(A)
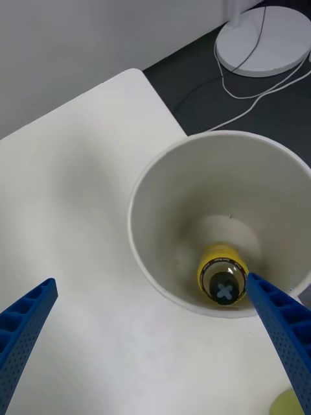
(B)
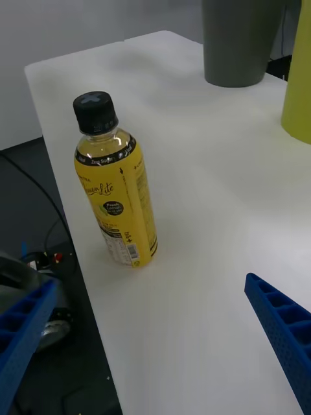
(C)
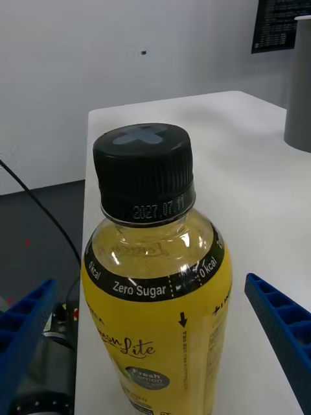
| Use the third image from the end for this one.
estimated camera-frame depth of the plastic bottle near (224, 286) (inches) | 10 |
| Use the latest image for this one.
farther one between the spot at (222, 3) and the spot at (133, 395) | spot at (222, 3) |
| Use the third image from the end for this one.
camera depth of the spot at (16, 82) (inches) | 55 |
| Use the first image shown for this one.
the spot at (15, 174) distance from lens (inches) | 26 |
